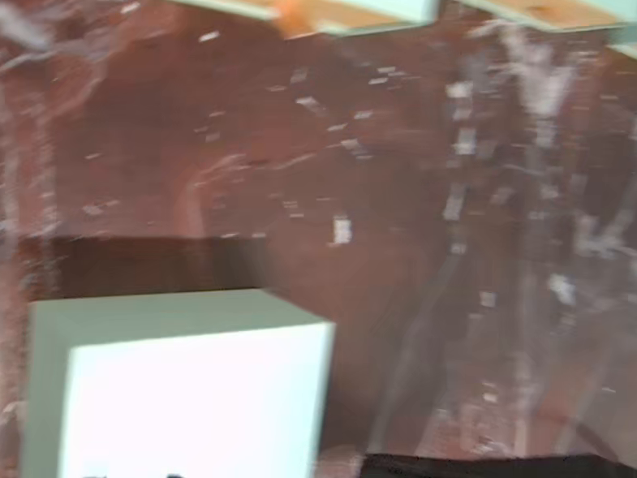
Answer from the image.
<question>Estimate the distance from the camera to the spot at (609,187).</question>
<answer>approx. 15.7 inches</answer>
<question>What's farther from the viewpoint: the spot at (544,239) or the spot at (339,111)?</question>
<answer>the spot at (544,239)</answer>
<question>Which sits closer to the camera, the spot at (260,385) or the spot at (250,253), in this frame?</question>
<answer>the spot at (260,385)</answer>
